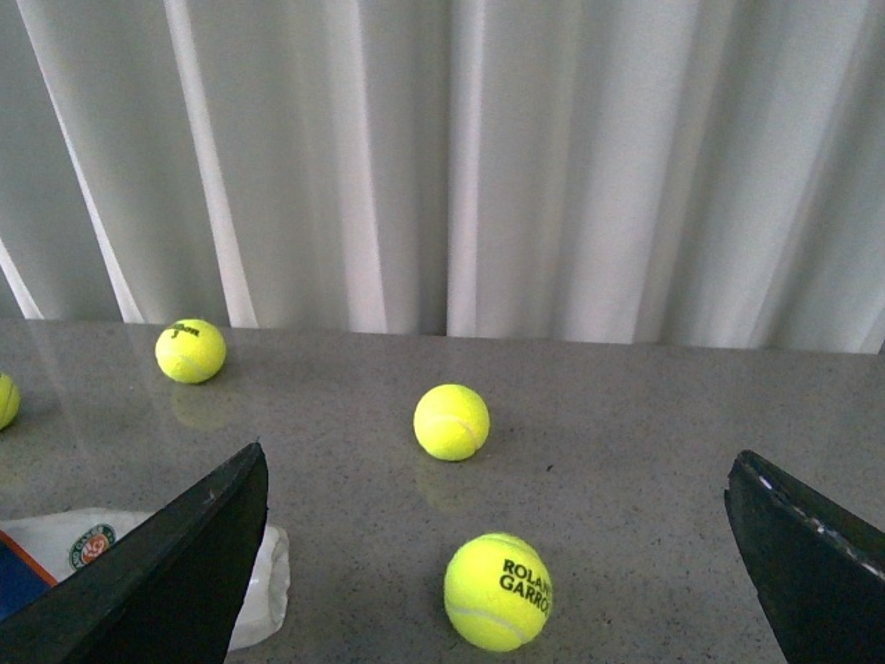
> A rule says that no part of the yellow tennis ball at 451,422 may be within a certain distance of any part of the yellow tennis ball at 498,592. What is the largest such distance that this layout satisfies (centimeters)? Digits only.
13.0
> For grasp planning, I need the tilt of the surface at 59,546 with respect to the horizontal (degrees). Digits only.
18
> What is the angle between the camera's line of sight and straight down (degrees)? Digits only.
61
